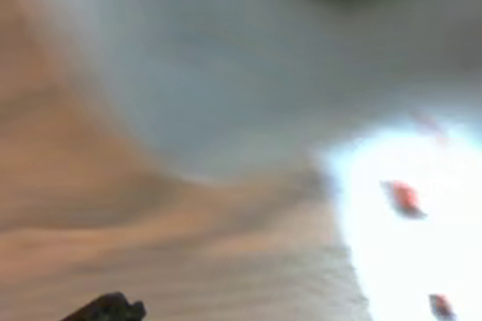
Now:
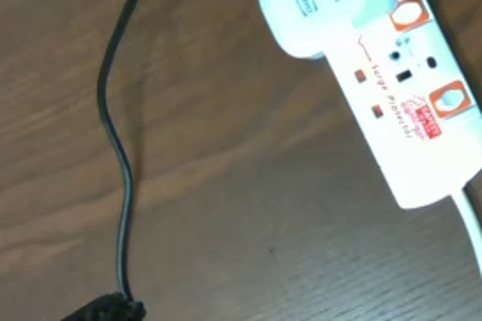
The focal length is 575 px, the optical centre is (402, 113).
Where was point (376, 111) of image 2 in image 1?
[439, 306]
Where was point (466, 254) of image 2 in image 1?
out of view
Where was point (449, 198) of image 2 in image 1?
out of view
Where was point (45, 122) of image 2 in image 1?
out of view
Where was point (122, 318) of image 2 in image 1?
on the gripper
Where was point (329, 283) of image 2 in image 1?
out of view
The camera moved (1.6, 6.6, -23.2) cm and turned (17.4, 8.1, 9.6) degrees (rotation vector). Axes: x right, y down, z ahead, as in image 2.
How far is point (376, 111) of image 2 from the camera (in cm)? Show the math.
Same point in image 1: (439, 306)
Lens distortion: small
Corrected for the turn = (439, 306) rotated by (-17.4, -8.1, -9.6) degrees = (410, 524)
Disparity in y = 524 - 111 = 413 px
Pixels from centre = 524 - 113 = 411 px
Depth = (focal length * move down - pixels from centre * move ahead) / disparity = (575 * 6.6 - 411 * (-23.2)) / 413 = (3795 - (-9535.2)) / 413 = 13330.2 / 413 = 32.3 cm
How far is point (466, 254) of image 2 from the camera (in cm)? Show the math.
Same point in image 1: out of view, so can't triangulate
Depth by eye ≈ 34.7 cm
